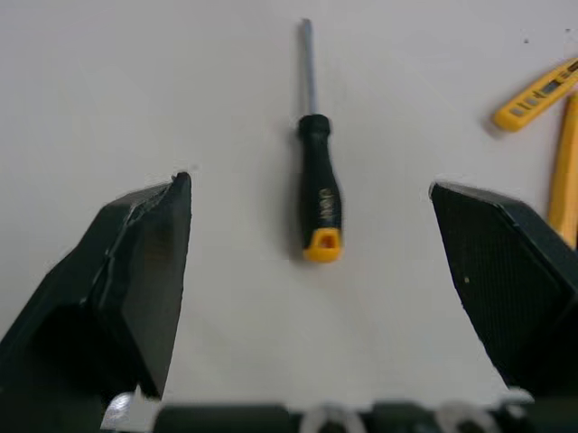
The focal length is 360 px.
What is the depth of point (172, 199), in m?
0.082
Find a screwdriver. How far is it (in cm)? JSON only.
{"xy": [320, 198], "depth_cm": 19.1}
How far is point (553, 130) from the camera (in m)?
0.235
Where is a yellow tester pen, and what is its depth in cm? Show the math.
Location: (553, 86)
Endpoints: (532, 85), (548, 106)
Span in the image = sqrt((548 - 532)**2 + (106 - 85)**2) = 26 px
True span ~ 1.8 cm
Distance from the camera = focal length * true span / span in the image = 360 * 1.8 / 26 = 24.9 cm
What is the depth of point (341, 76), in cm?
23.1
